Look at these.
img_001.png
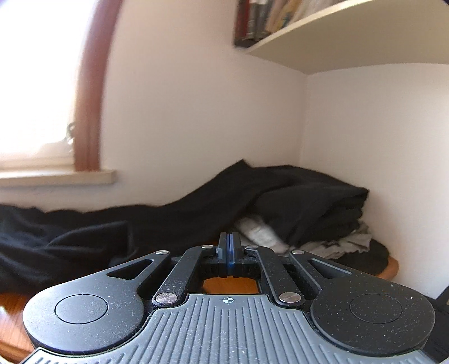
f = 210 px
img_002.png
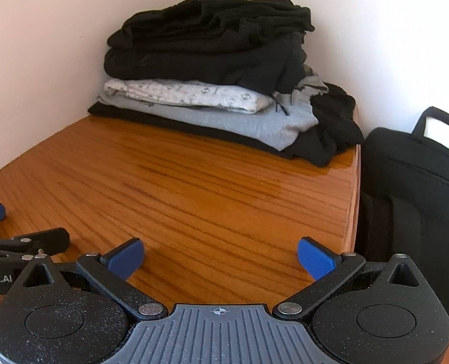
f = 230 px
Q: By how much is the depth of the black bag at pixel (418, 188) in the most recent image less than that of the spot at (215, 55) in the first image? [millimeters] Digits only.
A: 189
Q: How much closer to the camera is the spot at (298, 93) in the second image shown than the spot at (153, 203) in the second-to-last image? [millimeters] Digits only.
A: 274
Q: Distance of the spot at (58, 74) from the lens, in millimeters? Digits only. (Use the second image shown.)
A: 296
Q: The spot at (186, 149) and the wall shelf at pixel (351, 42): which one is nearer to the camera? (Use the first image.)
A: wall shelf at pixel (351, 42)
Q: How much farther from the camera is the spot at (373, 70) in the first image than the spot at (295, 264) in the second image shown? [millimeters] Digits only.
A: 222
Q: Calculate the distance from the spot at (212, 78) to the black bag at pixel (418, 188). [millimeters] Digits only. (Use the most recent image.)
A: 419
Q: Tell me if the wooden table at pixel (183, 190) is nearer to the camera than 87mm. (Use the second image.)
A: no
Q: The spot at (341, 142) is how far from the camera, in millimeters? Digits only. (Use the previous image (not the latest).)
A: 514
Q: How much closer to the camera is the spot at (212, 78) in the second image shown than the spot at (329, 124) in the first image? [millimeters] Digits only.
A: 274
